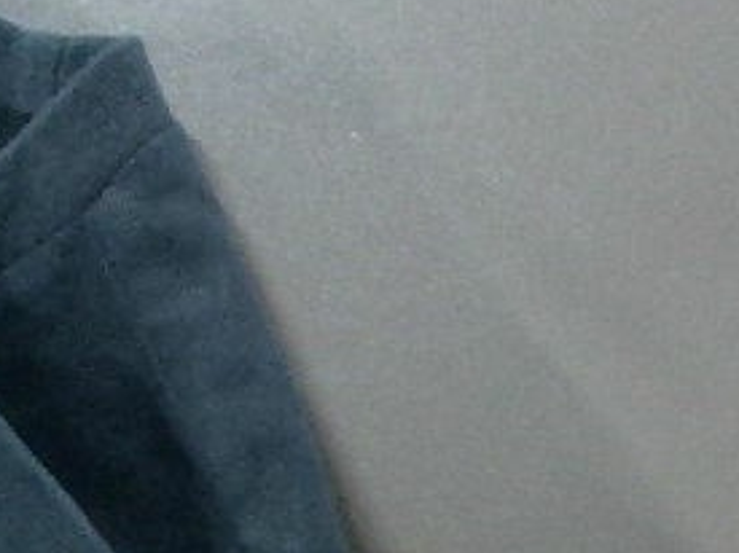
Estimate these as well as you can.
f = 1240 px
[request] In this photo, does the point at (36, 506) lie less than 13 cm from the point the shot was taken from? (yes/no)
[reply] No.
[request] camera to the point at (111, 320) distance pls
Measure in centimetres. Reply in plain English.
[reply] Its depth is about 20.7 cm.
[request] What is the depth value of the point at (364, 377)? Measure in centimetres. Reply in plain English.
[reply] About 20.4 cm.
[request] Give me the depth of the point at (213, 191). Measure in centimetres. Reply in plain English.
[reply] About 21.0 cm from the camera.
